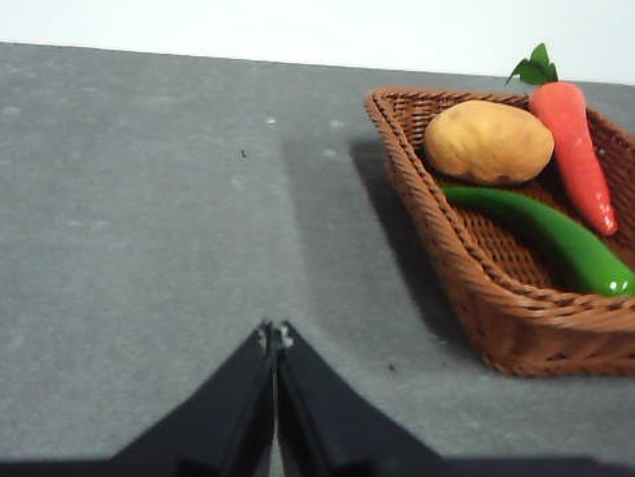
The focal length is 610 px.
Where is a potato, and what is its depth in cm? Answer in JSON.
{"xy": [486, 144], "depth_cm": 44.0}
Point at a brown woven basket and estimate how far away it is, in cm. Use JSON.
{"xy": [528, 326], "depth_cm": 26.8}
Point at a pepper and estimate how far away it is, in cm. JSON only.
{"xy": [591, 268], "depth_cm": 33.1}
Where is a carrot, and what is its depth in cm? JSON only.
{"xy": [557, 103], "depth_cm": 46.8}
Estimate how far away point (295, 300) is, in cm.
34.5
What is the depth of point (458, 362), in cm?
31.5
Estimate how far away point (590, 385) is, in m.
0.310
